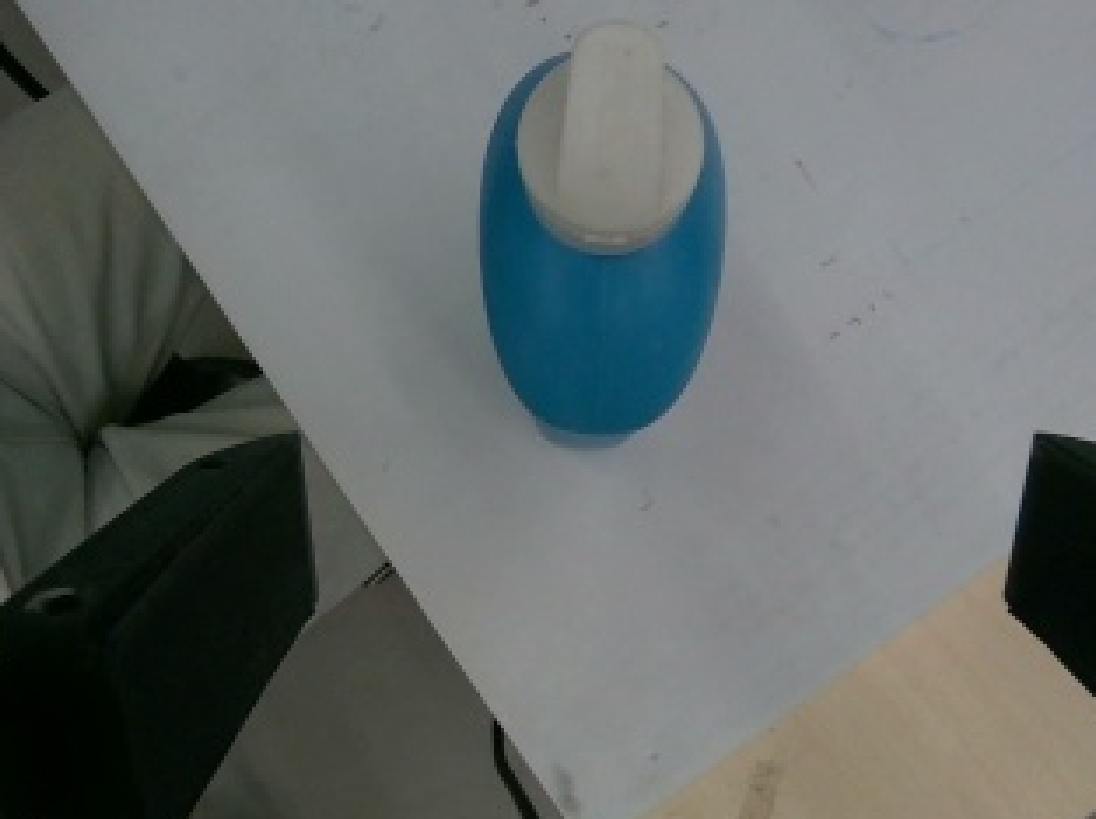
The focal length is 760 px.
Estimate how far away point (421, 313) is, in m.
0.321
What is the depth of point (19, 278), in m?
0.443
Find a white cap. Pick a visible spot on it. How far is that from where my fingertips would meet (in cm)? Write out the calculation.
Where the fingertips would meet: at (650, 463), depth ≈ 11.2 cm
White cap: at (611, 141), depth ≈ 12.4 cm
Ahead = object depth - fingertip depth = 12.4 - 11.2 = 1.2 cm
Right of the fingertips ≈ -0.5 cm
Down from the fingertips ≈ -5.2 cm
Distance = √(ahead² + right² + down²) = √(1.2² + (-0.5)² + (-5.2)²) = 5.4 cm
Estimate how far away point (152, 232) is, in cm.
48.2
